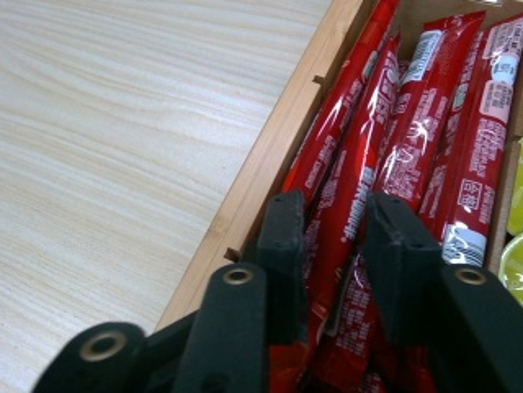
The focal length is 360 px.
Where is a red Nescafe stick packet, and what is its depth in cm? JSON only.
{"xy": [314, 156], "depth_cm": 11.6}
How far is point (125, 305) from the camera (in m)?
0.171
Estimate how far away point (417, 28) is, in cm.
16.5
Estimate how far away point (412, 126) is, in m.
0.126
